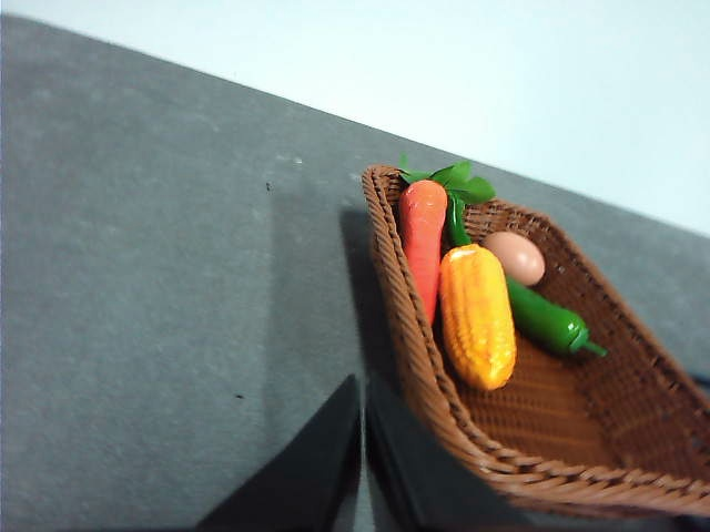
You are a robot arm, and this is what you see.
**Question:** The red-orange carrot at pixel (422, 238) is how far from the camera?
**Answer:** The distance between the lens and the red-orange carrot at pixel (422, 238) is 372 mm.

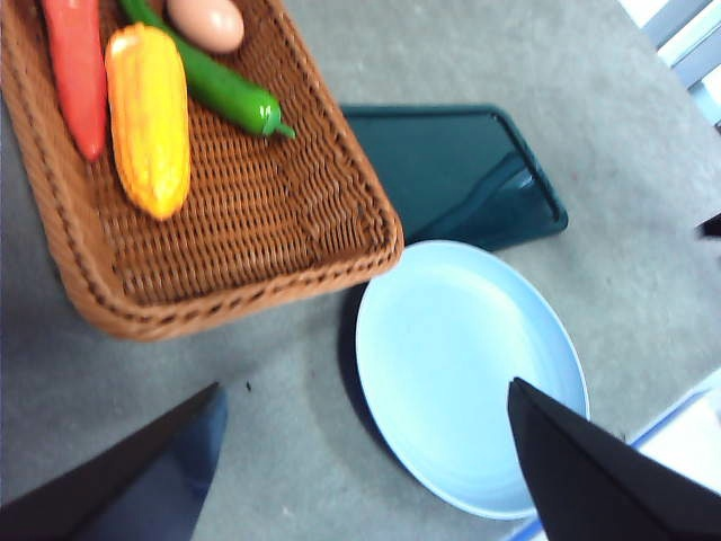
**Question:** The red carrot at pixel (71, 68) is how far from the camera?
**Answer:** The distance between the lens and the red carrot at pixel (71, 68) is 306 mm.

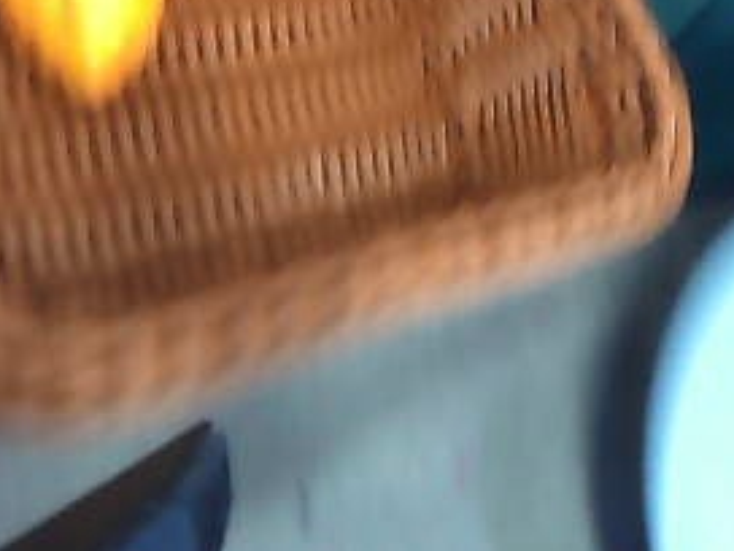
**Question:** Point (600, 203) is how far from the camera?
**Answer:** The distance between the lens and point (600, 203) is 302 mm.

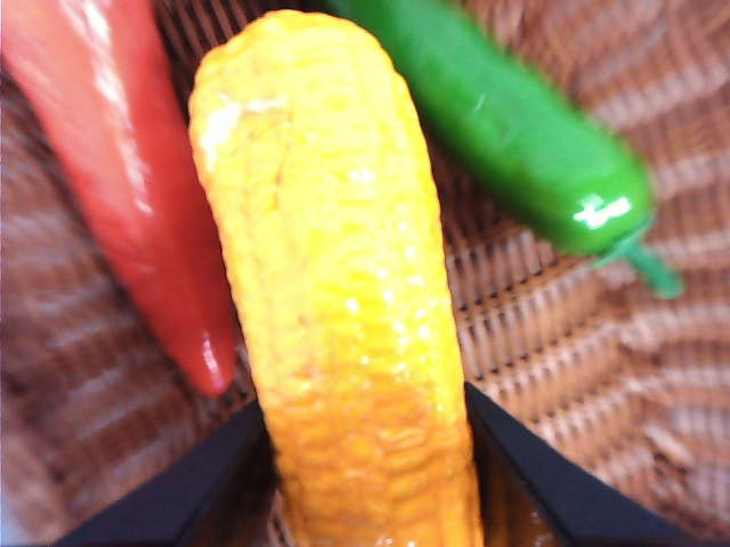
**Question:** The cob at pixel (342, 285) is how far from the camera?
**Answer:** The distance between the lens and the cob at pixel (342, 285) is 80 mm.

